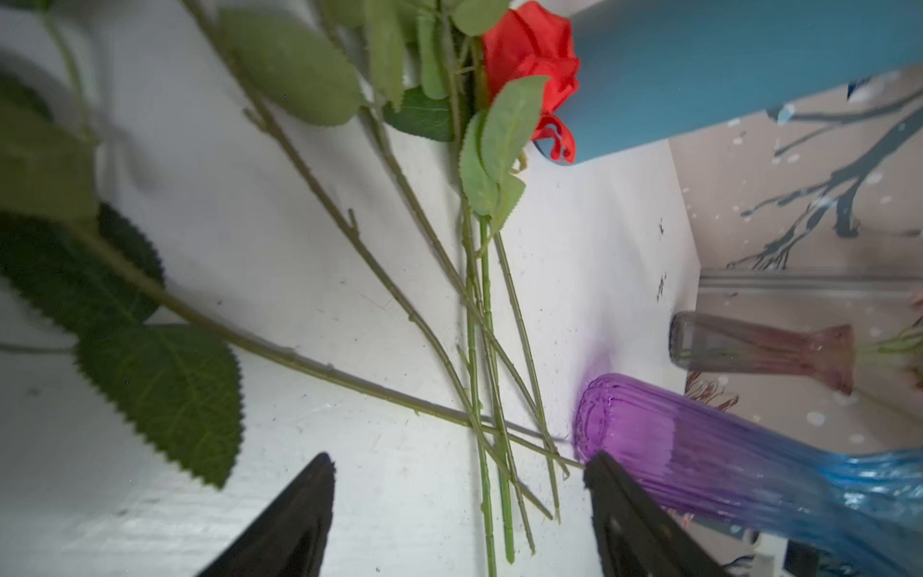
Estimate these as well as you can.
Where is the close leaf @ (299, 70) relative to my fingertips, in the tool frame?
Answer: left: 6.0 cm / up: 10.0 cm / forward: 8.6 cm
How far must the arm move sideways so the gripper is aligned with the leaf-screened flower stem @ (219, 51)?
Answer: left: 8.4 cm
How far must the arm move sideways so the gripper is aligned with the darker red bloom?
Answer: right: 4.2 cm
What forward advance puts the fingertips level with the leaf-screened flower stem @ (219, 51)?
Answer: 7.8 cm
